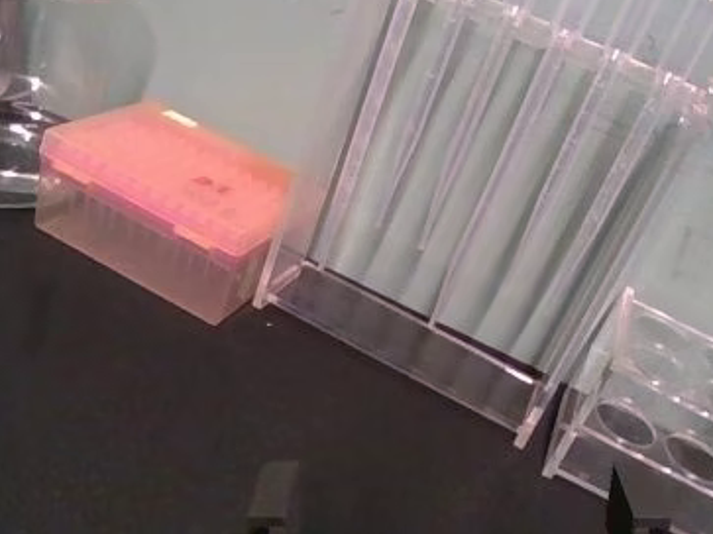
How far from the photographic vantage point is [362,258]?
0.444 m

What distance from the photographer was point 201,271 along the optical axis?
372 mm

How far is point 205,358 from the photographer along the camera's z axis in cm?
36.0

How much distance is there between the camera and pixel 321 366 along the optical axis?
0.380 metres

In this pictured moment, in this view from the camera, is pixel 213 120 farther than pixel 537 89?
Yes

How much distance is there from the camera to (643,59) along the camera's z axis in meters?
0.348

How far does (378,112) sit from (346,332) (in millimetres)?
116

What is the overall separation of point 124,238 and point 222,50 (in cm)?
12.4

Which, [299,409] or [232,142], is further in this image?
[232,142]

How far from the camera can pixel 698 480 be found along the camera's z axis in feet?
1.154

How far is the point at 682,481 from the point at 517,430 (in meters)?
0.079

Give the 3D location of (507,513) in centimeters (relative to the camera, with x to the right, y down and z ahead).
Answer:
(6.6, 10.6, 33.3)

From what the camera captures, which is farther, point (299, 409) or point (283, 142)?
point (283, 142)

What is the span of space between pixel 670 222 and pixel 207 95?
264 mm

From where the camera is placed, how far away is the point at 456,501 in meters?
0.330

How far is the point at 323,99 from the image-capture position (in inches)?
16.36

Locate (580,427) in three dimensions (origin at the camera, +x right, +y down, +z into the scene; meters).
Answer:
(0.104, 0.074, 0.354)

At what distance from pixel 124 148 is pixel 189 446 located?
0.525 feet

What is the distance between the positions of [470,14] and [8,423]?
0.261m

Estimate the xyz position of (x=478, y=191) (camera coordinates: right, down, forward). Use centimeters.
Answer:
(6.4, -4.0, 40.1)

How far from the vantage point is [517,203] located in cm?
39.4
